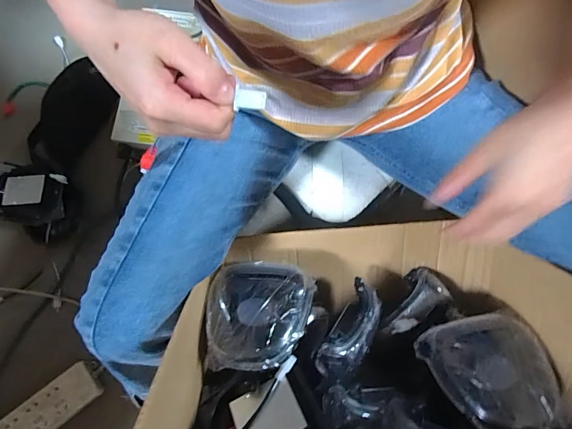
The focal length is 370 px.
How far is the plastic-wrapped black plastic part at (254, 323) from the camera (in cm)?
43.7
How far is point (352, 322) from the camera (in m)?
0.431
